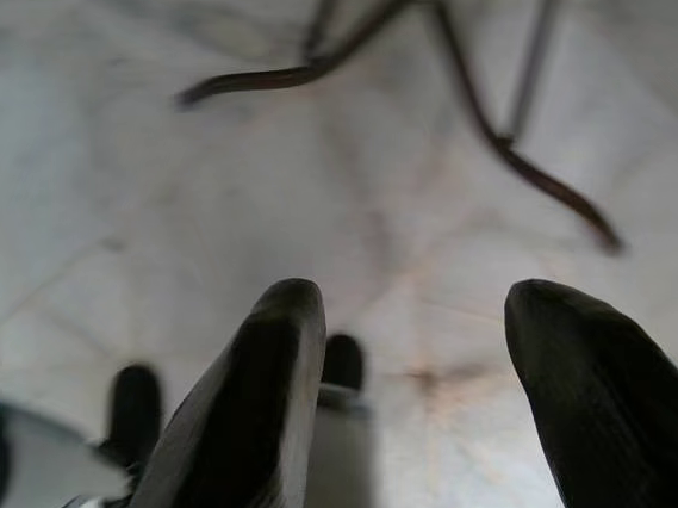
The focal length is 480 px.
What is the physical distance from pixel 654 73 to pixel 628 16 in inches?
4.34

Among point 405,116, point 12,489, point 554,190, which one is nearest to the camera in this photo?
point 12,489

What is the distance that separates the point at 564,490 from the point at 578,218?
0.643m

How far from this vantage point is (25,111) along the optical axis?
822mm

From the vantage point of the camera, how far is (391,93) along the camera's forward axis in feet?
2.343

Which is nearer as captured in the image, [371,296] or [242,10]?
[371,296]

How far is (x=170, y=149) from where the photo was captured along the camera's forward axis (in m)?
0.796

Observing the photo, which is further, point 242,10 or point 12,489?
point 242,10

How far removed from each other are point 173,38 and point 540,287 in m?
0.884

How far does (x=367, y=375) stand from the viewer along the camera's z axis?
2.008 feet

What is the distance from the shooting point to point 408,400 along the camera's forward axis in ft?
1.978

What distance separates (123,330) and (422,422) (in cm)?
41.2

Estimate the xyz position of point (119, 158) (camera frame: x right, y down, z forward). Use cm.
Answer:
(-36.5, -15.9, 79.9)

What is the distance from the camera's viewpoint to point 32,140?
81.4cm

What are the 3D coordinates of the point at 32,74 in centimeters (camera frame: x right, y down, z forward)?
(-52.7, -30.8, 82.8)

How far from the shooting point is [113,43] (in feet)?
2.712

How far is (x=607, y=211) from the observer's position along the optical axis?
659 millimetres

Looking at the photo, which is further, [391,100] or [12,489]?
[391,100]

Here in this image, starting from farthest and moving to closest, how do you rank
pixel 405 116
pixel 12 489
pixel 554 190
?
pixel 405 116 > pixel 554 190 > pixel 12 489

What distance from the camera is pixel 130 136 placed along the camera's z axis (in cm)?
80.5

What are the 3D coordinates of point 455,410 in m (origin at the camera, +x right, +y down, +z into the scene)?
(0.146, 0.197, 0.597)

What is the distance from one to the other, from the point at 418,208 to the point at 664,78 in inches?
20.92

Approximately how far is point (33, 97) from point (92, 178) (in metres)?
0.187
